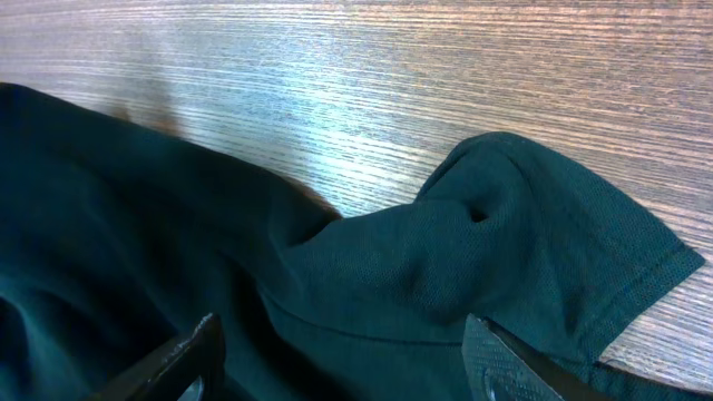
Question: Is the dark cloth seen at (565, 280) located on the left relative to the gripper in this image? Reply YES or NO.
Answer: NO.

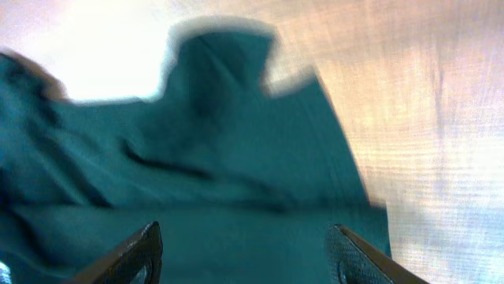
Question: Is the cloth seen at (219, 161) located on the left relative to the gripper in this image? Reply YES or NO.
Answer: YES.

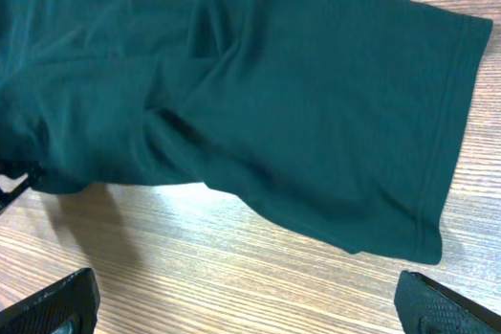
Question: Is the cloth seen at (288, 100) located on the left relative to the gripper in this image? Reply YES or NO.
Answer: NO.

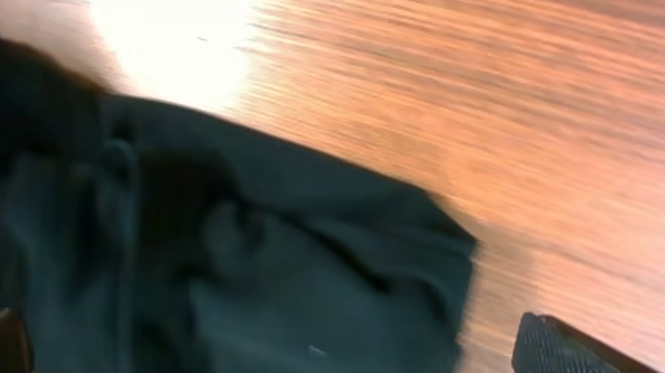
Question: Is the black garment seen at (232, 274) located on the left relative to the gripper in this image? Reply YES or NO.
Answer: YES.

